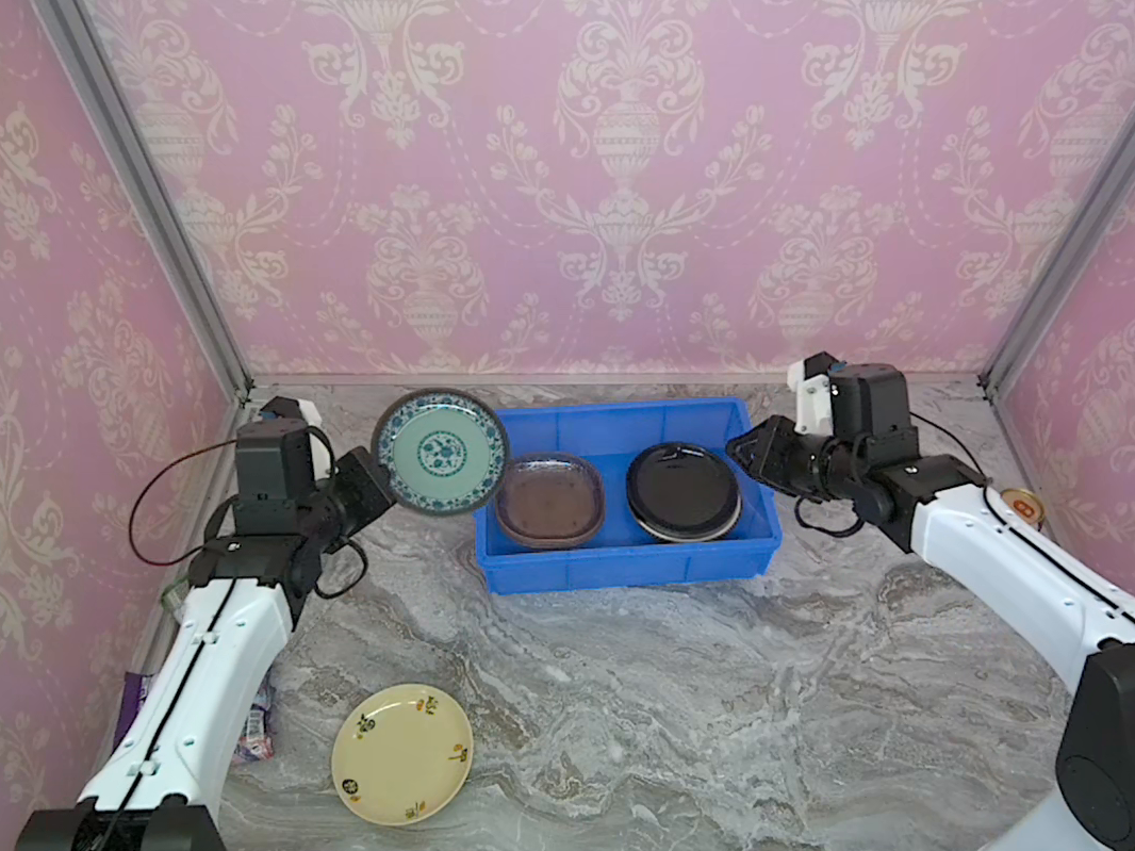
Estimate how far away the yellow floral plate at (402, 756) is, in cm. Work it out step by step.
Edges: (331, 756), (473, 756)
Physical size ≈ 15.4 cm
Size in the image = 473 − 331 = 142 px
Focal length ≈ 790 px
Distance = focal length × physical size / size in the image = 790 × 15.4 / 142 = 85.7 cm
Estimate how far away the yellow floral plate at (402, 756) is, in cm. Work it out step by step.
Edges: (402, 683), (402, 829)
Physical size ≈ 15.3 cm
Size in the image = 829 − 683 = 146 px
Distance = focal length × physical size / size in the image = 790 × 15.3 / 146 = 82.8 cm
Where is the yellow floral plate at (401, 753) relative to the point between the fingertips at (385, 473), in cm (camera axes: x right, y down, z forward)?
1.4, 30.8, 1.7
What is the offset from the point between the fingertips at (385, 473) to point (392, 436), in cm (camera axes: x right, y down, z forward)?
0.2, -4.1, 2.1
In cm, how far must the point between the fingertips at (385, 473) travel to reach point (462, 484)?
8.3
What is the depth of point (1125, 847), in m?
0.467
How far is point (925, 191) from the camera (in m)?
1.015
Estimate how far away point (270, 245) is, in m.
1.084
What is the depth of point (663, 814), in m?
0.835
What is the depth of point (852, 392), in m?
0.697
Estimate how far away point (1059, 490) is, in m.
1.124
